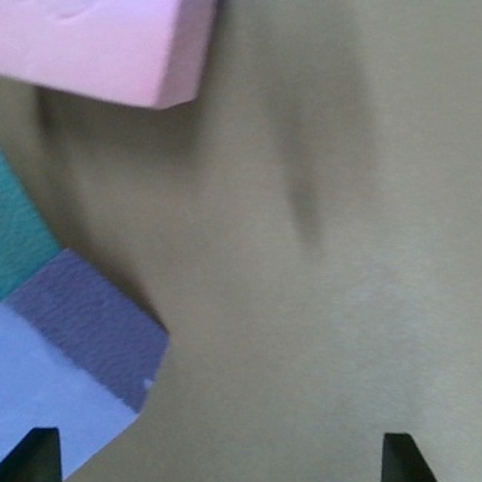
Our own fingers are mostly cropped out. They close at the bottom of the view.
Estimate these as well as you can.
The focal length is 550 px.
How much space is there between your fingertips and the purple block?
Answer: Roughly 6.8 cm
